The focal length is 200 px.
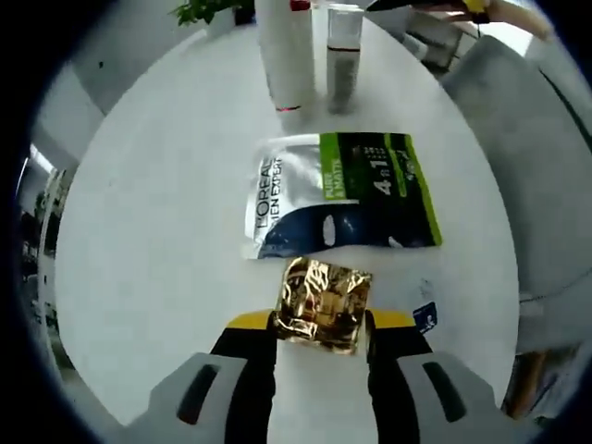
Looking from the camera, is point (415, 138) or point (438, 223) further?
point (415, 138)

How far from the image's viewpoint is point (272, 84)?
123 mm

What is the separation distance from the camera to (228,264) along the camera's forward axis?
0.144m

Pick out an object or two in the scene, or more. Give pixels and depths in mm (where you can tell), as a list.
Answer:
- slimmer tube [342, 51]
- small white card [425, 314]: 124 mm
- white counter [156, 231]: 156 mm
- gold foil sachet [324, 304]: 123 mm
- tall white bottle [286, 55]

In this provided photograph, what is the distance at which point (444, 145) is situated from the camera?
0.172 metres

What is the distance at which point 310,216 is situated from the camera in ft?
0.484

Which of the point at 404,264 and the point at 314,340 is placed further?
the point at 404,264

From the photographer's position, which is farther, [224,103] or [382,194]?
[224,103]

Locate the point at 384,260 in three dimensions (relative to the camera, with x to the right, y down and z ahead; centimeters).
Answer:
(5.2, 2.4, 13.8)

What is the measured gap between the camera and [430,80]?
8.62 inches

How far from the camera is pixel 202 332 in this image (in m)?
0.126

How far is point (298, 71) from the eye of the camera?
11.7 centimetres

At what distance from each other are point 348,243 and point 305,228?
0.109 feet

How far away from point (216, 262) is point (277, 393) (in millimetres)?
118

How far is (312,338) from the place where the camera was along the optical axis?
11.6cm

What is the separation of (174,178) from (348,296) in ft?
0.703

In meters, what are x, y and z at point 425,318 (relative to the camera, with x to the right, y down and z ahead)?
(0.086, 0.070, 0.123)

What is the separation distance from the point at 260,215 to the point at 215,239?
0.044m
